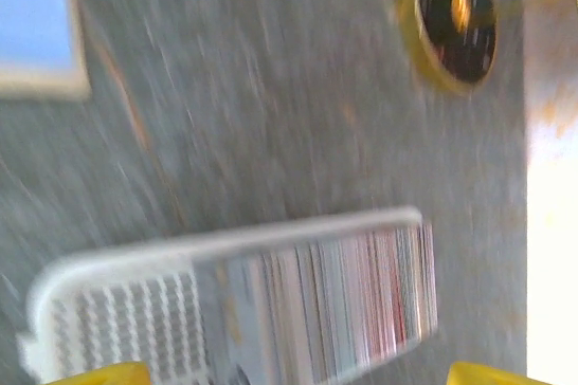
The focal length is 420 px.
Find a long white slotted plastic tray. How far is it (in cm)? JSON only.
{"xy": [105, 308], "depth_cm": 21.8}
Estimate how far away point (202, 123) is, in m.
0.25
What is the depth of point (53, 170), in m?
0.20
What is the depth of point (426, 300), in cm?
30.8
